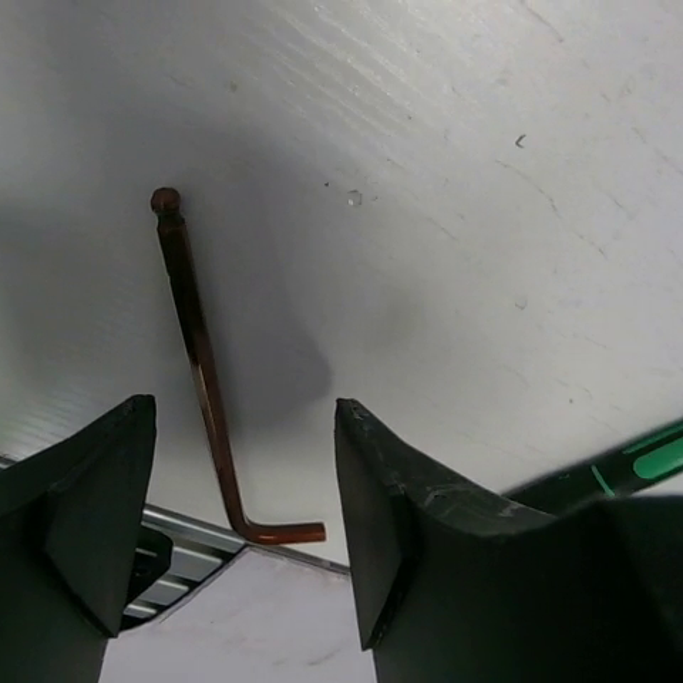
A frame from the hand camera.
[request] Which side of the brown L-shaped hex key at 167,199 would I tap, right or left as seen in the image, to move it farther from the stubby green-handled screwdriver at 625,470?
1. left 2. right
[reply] 2
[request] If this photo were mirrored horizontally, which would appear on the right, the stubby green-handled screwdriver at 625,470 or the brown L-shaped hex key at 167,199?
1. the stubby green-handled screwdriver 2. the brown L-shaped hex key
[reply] 2
